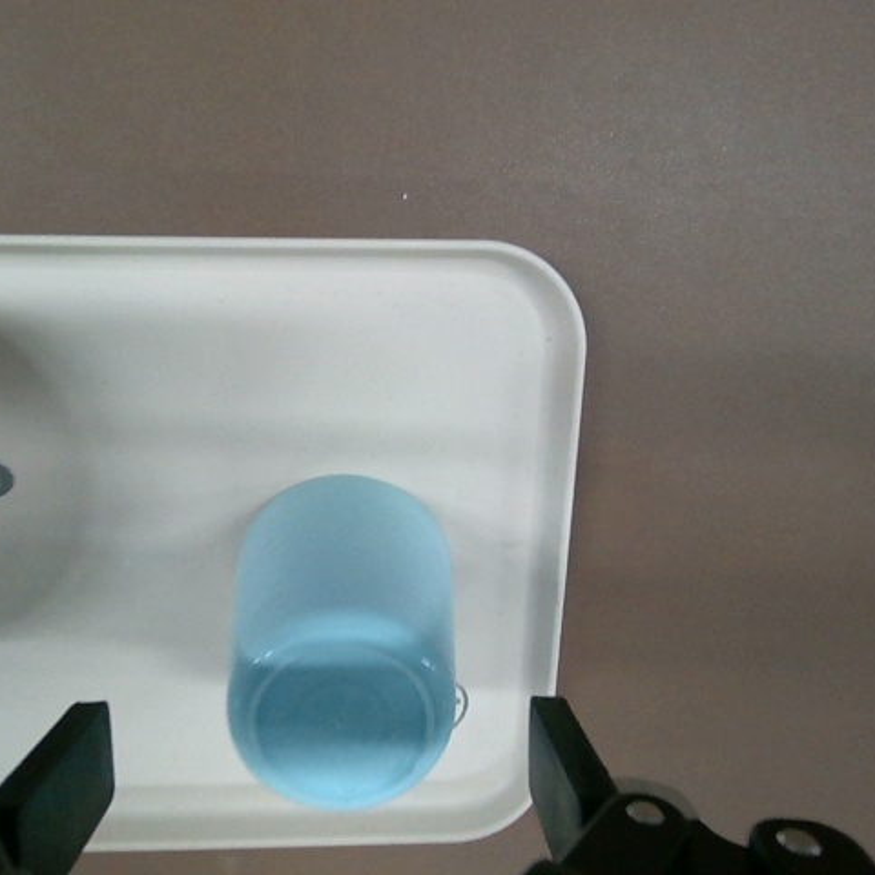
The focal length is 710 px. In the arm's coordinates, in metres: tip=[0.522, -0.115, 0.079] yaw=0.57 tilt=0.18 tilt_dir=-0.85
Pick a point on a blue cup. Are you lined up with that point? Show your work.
Blue cup: at (341, 640)
Spot straight below the gripper: (324, 712)
Gap right in the picture: about 0.005 m
Gap up in the picture: about 0.017 m
Picture right, in the arm's axes = (cos(yaw), sin(yaw)) = (cos(0.57), sin(0.57)) = (0.842, 0.540)
Picture up, in the arm's axes = (-sin(yaw), cos(yaw)) = (-0.540, 0.842)
Move = gap right * picture right + gap up * picture up = 0.005 * (0.842, 0.540) + 0.017 * (-0.540, 0.842) = (-0.005, 0.017) m
New position = tip + move = (0.522, -0.115) + (-0.005, 0.017) = (0.517, -0.098) m
Length of the move = sqrt((-0.005)^2 + 0.017^2) = 0.018 m
Lined up (within 0.02 m)? 0.018 < 0.02, so yes
